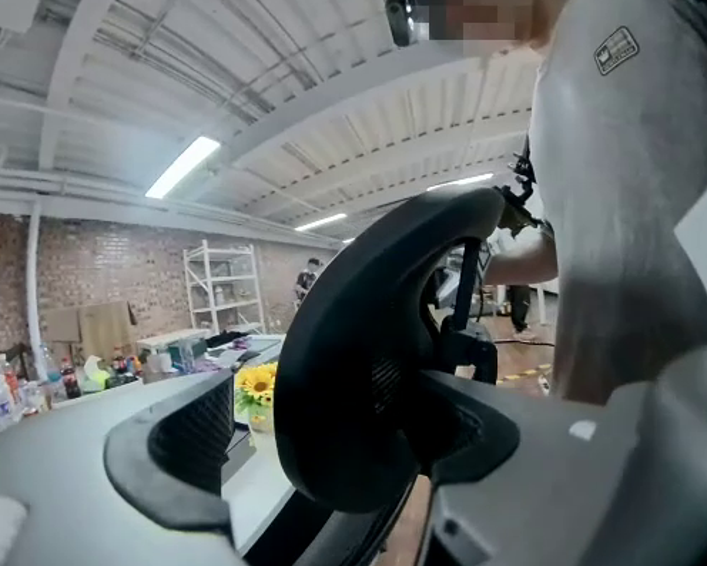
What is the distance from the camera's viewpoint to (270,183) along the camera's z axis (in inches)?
130.28

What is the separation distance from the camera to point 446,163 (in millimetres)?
3880

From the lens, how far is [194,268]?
286.6 centimetres

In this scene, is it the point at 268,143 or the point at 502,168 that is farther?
the point at 502,168

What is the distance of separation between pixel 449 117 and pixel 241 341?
361.2 cm

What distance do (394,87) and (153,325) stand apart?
398.2 cm

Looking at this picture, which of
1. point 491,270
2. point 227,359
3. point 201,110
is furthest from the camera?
point 201,110

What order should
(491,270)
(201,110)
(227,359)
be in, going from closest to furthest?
(491,270), (227,359), (201,110)

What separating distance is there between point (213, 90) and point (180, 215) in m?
2.19

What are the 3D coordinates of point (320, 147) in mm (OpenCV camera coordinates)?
(-420, -1903, 2665)

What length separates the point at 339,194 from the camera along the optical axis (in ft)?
14.87

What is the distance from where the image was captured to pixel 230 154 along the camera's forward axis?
2.00 meters

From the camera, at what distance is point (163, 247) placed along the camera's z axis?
240.4 cm

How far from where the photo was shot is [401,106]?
2.12 m

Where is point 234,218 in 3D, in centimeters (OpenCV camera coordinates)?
(-220.3, -121.0, 351.4)

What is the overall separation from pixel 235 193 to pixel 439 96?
11.258 ft

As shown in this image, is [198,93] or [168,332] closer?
[198,93]

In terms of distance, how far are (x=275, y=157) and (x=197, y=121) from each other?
1.22m

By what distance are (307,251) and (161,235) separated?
424.9cm

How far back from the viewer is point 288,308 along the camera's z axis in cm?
522.9

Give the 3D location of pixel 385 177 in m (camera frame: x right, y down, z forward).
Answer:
(0.696, -2.129, 4.115)

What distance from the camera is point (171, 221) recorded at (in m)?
2.50

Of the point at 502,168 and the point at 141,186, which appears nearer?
the point at 141,186
